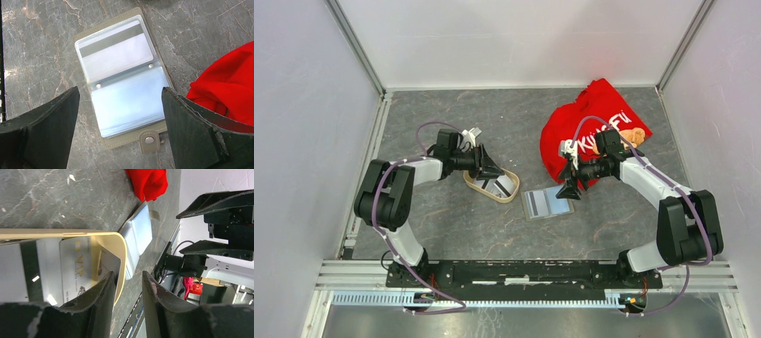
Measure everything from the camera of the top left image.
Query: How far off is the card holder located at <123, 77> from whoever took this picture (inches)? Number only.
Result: 9.2
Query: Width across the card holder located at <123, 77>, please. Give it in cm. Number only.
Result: 9.9
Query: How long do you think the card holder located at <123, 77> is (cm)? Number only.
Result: 17.2
